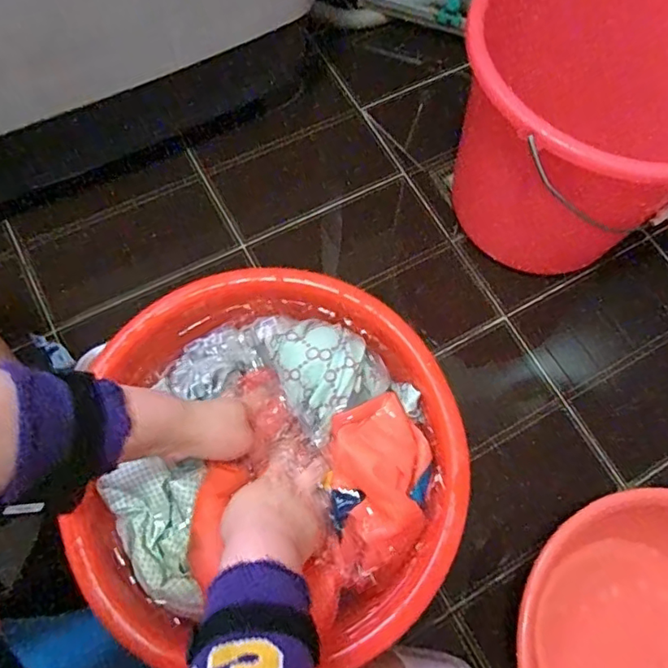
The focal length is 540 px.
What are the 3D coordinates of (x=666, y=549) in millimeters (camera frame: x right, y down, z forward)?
(437, 284, 692)

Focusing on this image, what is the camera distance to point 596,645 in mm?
688

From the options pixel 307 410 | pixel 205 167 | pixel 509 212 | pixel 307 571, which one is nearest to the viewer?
pixel 307 571

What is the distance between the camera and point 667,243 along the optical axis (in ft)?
2.969

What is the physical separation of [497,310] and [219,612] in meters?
0.642

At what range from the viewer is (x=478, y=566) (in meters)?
0.721

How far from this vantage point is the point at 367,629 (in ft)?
1.413

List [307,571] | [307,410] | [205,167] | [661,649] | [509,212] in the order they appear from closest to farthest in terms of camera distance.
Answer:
[307,571] → [307,410] → [661,649] → [509,212] → [205,167]

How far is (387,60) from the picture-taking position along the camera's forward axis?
1.071m

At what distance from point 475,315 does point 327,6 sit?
635mm

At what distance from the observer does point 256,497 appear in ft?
1.463

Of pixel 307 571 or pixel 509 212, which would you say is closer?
pixel 307 571

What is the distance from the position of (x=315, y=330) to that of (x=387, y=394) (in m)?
0.093

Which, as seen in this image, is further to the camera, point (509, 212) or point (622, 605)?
point (509, 212)

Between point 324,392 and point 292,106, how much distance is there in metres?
0.592

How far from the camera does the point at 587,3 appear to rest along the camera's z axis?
26.03 inches

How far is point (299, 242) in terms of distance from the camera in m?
0.892

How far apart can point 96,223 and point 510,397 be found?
71.2 cm

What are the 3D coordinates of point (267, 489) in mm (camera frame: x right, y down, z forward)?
(-55, 132, 460)

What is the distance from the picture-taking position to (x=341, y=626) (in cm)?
45.6

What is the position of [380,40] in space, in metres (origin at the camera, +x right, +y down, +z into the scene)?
(0.091, -0.559, 1.046)

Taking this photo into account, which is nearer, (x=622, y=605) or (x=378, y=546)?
(x=378, y=546)

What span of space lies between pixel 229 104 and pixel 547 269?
57.4 centimetres
